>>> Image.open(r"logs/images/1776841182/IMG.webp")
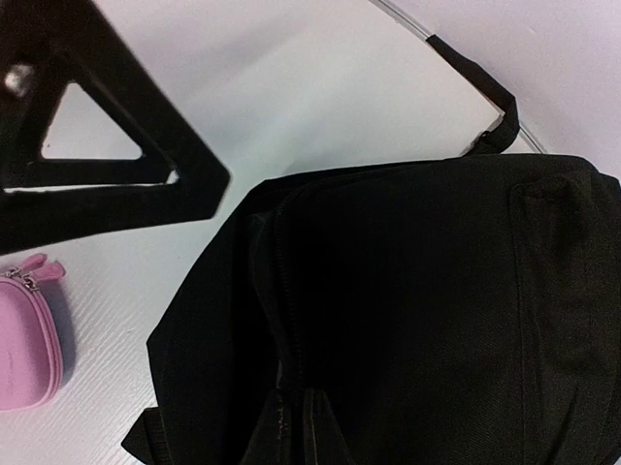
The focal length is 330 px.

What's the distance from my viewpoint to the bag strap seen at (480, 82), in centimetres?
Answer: 34.5 cm
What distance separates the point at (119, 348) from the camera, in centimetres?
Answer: 20.8 cm
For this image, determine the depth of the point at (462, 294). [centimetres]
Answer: 17.7 cm
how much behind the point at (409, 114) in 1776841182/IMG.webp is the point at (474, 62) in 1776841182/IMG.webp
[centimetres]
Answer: 4.8 cm
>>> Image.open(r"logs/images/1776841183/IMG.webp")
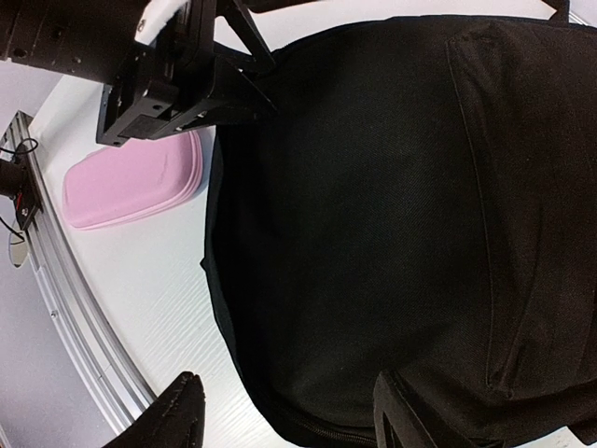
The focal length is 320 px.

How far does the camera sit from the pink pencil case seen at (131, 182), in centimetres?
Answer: 31.9 cm
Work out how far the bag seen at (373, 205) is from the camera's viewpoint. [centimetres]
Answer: 18.7 cm
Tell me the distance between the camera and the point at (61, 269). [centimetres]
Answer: 38.1 cm
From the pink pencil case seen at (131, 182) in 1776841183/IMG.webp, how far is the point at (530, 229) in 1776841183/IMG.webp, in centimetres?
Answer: 35.6 cm
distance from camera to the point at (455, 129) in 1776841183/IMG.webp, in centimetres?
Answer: 16.9 cm
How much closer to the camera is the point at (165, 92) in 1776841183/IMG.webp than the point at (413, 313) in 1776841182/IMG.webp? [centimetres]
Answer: 5.9 cm
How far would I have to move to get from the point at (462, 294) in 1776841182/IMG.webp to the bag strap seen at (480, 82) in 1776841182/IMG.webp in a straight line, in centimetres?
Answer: 30.5 cm
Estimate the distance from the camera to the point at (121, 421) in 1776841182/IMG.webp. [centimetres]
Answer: 19.5 cm
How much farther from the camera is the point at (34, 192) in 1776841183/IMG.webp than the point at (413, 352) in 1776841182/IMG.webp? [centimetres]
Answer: 26.2 cm
